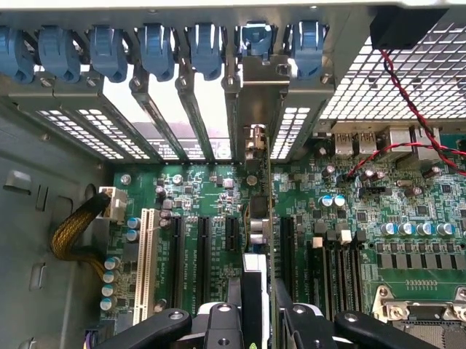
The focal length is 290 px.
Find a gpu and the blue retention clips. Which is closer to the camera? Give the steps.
Gpu: pixel (255, 218), depth ≈ 15.1 cm
Blue retention clips: pixel (156, 48), depth ≈ 11.2 cm
Compare the depths: 11.2 < 15.1
Closer to the camera: blue retention clips
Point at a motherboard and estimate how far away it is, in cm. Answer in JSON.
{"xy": [379, 218], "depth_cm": 21.6}
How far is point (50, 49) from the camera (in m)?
0.11
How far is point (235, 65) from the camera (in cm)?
12.3
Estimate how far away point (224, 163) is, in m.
0.23
